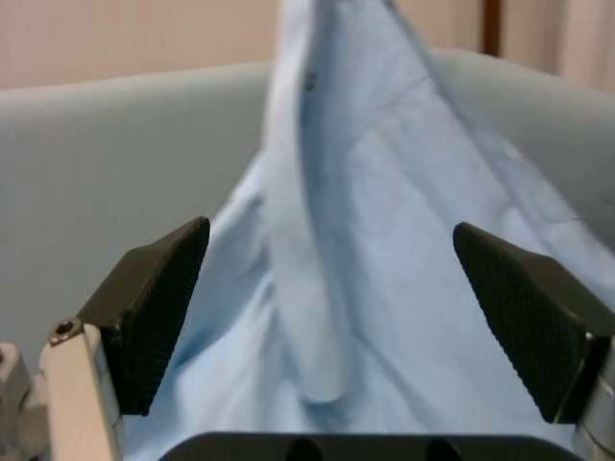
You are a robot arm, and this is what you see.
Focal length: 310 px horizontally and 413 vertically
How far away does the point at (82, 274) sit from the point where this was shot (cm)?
I'd estimate 45.7cm.

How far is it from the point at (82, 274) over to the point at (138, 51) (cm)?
The distance is about 30.4cm.

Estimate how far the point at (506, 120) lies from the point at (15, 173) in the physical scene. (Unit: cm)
About 78.0cm.

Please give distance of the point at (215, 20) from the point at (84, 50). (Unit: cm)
That's roughly 22.5cm.

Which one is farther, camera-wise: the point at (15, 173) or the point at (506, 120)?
The point at (506, 120) is more distant.

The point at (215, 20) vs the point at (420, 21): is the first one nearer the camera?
yes

